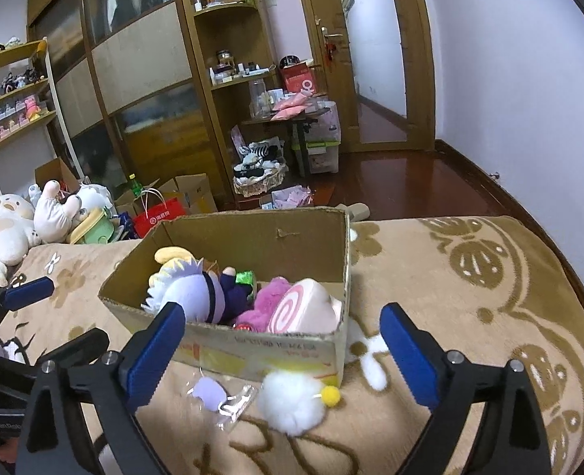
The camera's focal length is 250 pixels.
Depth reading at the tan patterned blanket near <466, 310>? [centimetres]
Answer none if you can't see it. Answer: 22.9 cm
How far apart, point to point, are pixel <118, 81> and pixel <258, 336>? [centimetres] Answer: 157.6 cm
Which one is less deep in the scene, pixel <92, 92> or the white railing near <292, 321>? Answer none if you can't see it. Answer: none
